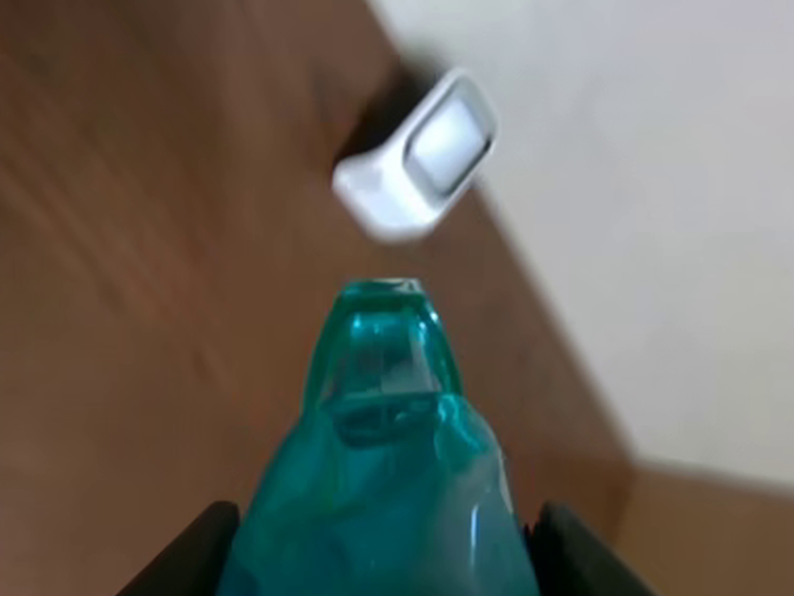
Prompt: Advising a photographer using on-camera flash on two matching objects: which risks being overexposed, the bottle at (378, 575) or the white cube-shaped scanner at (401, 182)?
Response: the bottle

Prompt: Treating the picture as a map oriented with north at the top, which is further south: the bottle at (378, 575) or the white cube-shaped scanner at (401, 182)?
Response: the bottle

